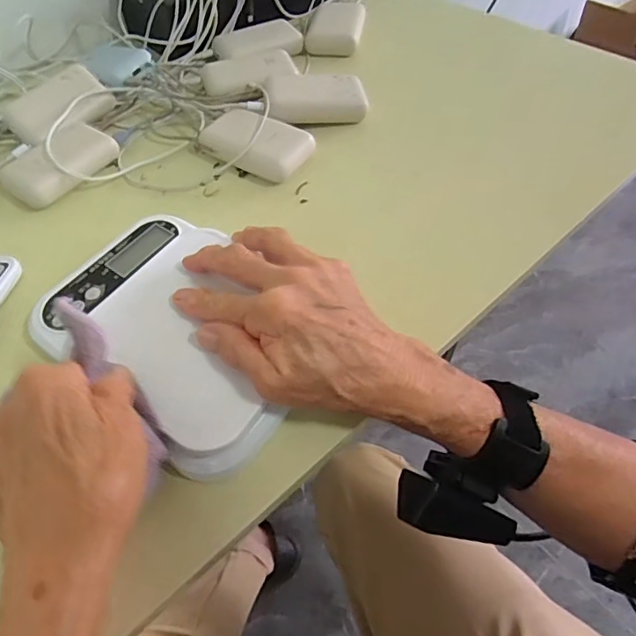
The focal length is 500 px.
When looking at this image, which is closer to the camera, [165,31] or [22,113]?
[22,113]

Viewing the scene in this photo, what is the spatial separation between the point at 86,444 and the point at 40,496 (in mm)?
24

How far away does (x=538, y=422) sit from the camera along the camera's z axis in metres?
0.322

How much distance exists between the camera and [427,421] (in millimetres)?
296

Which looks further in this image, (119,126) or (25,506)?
(119,126)

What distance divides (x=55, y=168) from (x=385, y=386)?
13.97 inches

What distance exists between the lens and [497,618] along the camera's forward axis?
1.567 ft

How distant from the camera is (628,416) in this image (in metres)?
1.133

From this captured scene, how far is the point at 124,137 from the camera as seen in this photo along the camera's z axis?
0.477m

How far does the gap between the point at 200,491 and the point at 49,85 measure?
443 millimetres

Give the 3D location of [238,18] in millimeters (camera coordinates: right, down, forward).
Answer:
(-98, -374, 577)

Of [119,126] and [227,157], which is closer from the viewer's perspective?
[227,157]

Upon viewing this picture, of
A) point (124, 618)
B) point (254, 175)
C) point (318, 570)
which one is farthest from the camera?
point (318, 570)

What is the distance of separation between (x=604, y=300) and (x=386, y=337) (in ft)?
3.885

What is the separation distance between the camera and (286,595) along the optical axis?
3.130ft

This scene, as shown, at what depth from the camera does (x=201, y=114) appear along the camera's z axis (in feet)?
1.626

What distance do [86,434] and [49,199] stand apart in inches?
12.07

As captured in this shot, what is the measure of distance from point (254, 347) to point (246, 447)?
0.060 meters

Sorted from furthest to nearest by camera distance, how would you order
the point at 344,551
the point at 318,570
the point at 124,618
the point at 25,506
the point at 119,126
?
the point at 318,570
the point at 344,551
the point at 119,126
the point at 124,618
the point at 25,506

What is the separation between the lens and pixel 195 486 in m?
0.297

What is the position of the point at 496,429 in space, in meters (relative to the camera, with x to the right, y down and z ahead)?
(0.101, 0.062, 0.308)

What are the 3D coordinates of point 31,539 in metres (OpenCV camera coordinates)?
(-0.107, 0.082, 0.190)

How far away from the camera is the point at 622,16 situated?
1441 millimetres
